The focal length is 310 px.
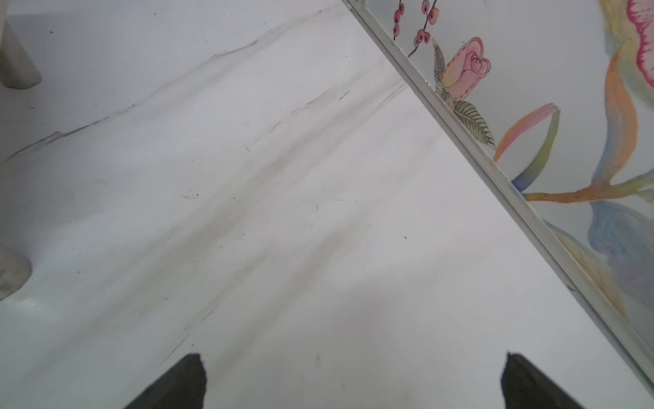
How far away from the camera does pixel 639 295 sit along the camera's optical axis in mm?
226

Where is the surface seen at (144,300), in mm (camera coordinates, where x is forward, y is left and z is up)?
(174, 97, -48)

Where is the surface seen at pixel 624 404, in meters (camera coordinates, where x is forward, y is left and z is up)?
(0.165, -0.171, -0.107)

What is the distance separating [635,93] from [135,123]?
0.362 metres

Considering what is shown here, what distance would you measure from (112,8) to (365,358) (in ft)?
1.224

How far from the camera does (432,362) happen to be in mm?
169

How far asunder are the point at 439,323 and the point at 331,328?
0.065 m

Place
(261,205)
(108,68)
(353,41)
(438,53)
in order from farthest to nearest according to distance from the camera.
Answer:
(438,53), (353,41), (108,68), (261,205)

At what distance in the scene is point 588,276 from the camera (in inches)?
9.93

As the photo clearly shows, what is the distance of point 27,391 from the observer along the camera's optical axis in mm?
150

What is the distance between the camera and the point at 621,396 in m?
0.166

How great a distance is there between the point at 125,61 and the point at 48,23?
84mm

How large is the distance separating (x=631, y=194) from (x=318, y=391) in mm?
260

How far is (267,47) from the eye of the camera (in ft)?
1.001

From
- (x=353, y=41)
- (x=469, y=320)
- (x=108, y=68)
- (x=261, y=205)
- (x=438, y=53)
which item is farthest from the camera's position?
(x=438, y=53)

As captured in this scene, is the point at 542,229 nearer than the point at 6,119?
No

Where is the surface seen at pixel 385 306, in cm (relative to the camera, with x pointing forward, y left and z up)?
(18.3, -3.6, -5.7)

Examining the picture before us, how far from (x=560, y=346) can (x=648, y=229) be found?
12.0 centimetres

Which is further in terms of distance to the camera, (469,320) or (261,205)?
(261,205)

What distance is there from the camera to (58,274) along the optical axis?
0.579 ft

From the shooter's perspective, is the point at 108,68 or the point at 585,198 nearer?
the point at 585,198

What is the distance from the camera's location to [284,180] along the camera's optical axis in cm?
22.4

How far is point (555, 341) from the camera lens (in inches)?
7.08
